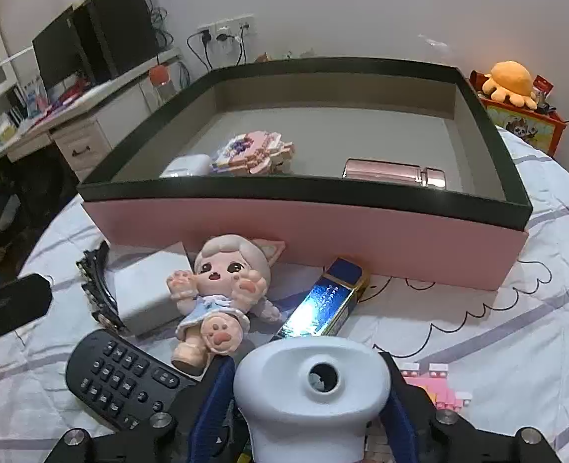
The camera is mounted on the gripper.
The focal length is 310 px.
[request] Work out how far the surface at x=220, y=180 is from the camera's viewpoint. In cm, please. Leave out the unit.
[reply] 14.9
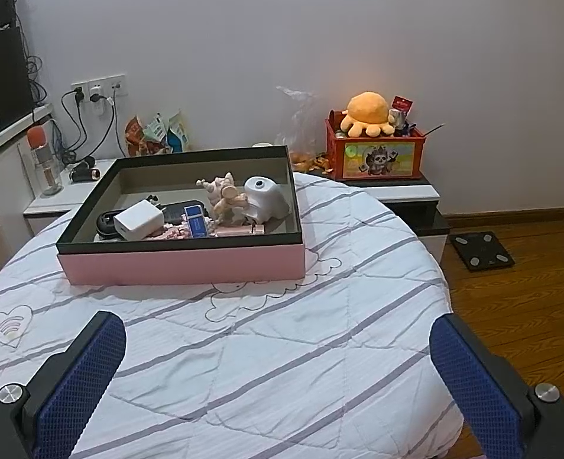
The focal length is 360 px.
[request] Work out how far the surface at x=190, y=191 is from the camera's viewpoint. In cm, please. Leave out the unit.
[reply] 55.6
